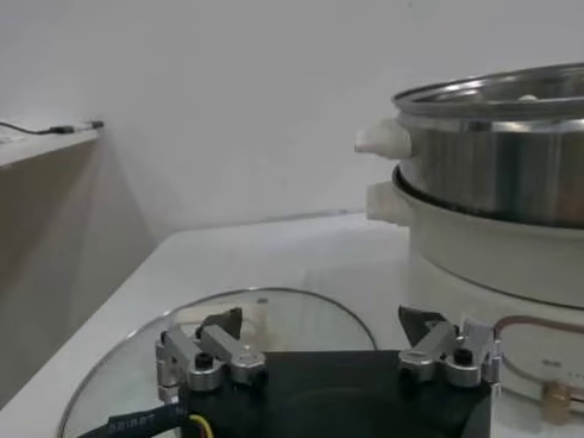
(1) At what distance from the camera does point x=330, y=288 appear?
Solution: 48.8 centimetres
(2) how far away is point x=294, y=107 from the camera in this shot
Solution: 67.6 centimetres
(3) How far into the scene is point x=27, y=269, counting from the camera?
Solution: 83.8 centimetres
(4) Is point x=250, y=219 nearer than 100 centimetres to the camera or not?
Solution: yep
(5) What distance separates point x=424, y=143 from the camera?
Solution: 29.2 centimetres
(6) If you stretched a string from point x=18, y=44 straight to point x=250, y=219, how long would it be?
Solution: 49.9 centimetres
